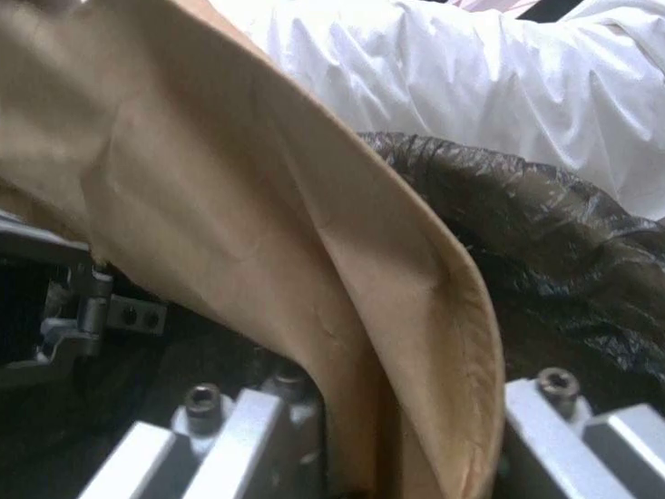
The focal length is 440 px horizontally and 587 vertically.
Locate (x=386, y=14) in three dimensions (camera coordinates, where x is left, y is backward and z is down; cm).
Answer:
(-5.6, -47.7, -18.8)

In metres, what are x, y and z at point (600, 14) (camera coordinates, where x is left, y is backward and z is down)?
(-0.363, -0.623, -0.240)

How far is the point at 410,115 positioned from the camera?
48.5 cm

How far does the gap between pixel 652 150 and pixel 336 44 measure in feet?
1.371

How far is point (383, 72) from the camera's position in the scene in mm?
466

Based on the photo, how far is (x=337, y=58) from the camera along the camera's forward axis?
1.433 ft

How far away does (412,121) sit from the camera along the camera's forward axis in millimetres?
488

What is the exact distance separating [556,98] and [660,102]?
13.7cm

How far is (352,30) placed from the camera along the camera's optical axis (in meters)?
0.450

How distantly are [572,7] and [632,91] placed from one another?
15.9cm

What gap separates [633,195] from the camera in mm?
569

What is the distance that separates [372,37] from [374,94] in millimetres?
45

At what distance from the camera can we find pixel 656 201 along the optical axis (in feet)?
1.877

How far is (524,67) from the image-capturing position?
548mm
